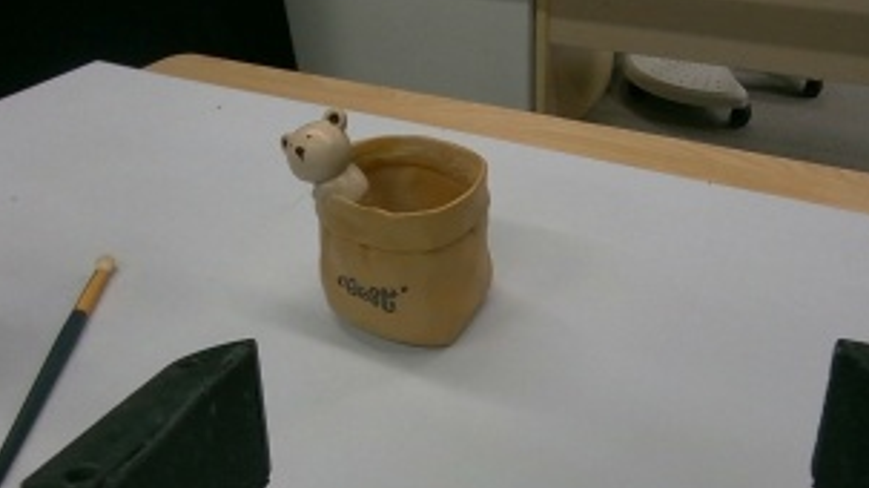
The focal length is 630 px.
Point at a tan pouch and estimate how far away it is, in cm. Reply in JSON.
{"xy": [405, 265], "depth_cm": 26.5}
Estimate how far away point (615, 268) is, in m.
0.34
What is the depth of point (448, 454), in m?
0.26
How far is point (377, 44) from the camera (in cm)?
160.3
